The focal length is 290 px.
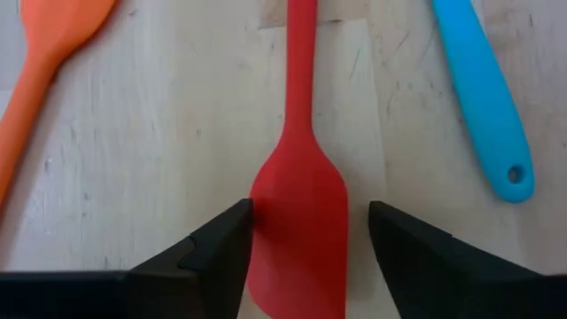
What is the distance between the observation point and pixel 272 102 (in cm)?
11.2

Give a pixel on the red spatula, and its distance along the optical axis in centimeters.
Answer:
[297, 221], 10.0 centimeters

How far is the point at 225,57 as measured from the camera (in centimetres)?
11.3

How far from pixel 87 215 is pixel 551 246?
0.581ft

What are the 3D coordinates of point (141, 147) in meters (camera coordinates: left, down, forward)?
(0.057, -0.006, 0.113)

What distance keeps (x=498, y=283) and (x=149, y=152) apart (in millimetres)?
114

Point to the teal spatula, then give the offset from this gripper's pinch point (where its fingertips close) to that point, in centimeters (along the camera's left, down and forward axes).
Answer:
(484, 93), offset (-6.2, -4.4, -0.7)

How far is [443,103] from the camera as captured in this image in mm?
109

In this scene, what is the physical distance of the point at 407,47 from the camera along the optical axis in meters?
0.110

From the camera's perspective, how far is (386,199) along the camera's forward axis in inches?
4.26

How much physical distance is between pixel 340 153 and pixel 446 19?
0.211ft

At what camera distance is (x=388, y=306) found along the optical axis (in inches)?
4.19

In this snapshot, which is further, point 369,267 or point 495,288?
point 369,267

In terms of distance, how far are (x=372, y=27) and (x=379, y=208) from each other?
0.229ft

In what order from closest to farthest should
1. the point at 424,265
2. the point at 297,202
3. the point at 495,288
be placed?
1. the point at 495,288
2. the point at 424,265
3. the point at 297,202

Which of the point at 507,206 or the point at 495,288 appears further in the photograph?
the point at 507,206

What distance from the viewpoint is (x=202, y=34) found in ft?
0.374

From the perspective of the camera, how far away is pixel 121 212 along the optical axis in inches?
4.41

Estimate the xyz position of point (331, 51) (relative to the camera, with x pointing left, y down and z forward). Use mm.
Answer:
(-18, -43, 111)
